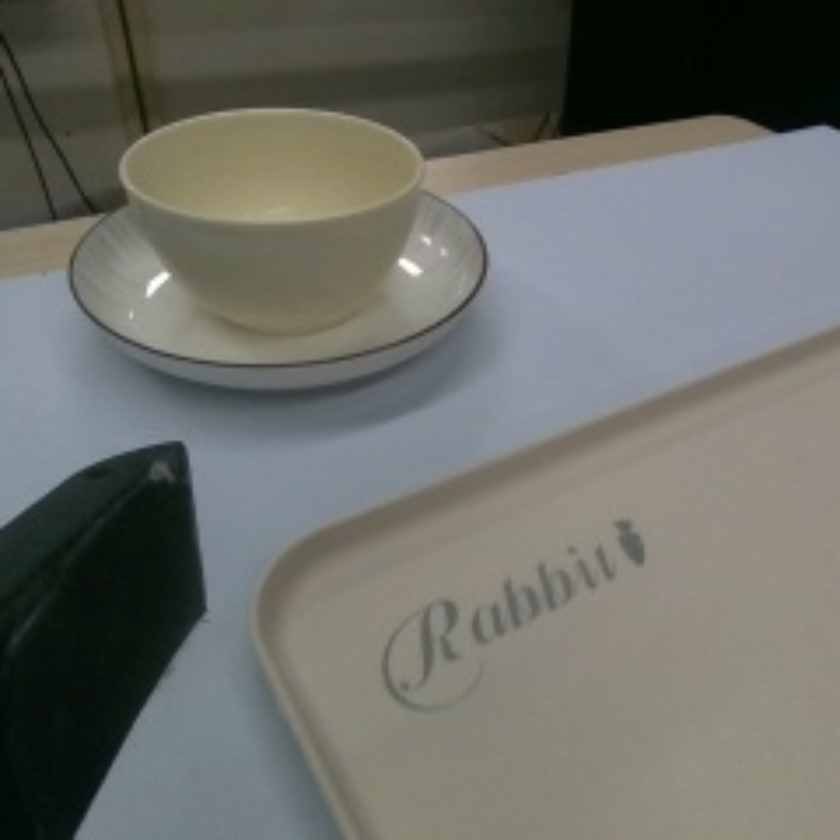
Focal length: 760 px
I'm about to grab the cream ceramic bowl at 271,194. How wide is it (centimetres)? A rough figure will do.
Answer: 10 cm
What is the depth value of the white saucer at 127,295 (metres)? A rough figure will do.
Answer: 0.34 m
